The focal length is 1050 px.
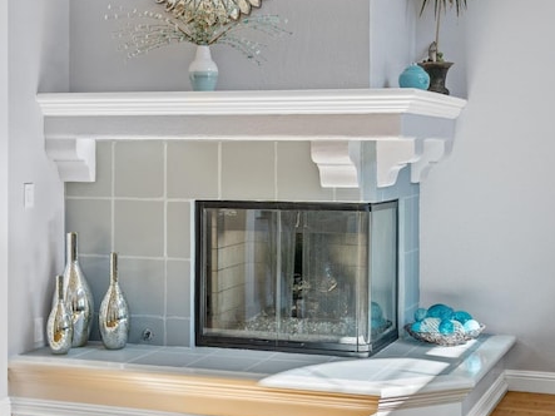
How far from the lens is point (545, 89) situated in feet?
16.6

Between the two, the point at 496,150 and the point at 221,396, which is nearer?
the point at 221,396

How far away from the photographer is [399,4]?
4949mm

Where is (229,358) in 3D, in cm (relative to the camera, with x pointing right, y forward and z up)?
(-21, 468, -67)

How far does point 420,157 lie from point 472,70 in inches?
31.2

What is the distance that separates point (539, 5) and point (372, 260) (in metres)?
1.51

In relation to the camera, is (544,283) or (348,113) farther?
(544,283)

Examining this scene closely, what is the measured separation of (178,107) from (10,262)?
102cm

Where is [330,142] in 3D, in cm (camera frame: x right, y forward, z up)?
(22, 444, 28)

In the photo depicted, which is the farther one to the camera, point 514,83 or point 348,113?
point 514,83

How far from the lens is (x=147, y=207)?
197 inches

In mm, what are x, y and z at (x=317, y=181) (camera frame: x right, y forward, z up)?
(181, 4726, 121)

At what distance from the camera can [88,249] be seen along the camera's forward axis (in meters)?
5.09

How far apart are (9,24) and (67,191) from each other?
0.87 metres

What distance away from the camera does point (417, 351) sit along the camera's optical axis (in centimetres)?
479

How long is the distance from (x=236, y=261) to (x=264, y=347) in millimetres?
423

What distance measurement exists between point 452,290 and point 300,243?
3.12 feet

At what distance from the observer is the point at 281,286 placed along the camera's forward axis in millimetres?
4869

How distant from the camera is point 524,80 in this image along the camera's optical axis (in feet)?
16.7

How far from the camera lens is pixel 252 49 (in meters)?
4.74

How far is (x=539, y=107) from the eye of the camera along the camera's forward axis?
16.7ft
